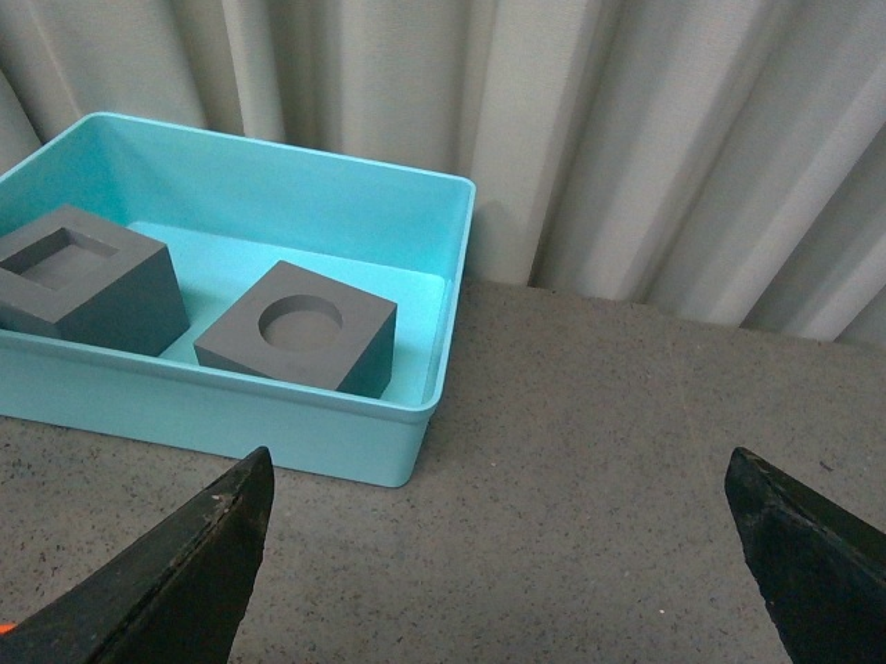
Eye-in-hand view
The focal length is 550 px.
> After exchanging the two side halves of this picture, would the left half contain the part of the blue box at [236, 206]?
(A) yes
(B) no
B
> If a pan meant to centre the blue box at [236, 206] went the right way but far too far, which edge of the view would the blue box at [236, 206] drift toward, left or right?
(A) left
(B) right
B
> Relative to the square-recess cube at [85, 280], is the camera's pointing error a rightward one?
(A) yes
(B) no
A
